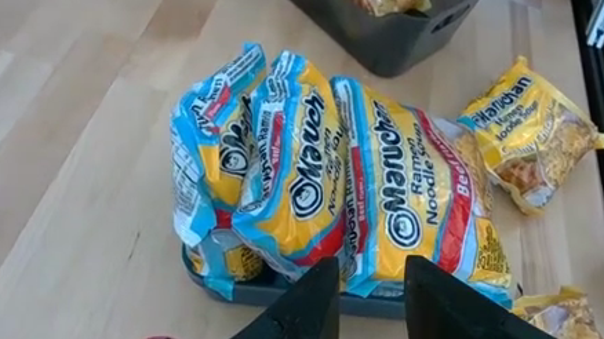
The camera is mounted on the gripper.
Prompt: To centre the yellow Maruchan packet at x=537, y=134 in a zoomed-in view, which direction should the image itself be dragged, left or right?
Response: left

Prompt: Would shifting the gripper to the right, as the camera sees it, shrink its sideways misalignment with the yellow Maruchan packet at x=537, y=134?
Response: yes

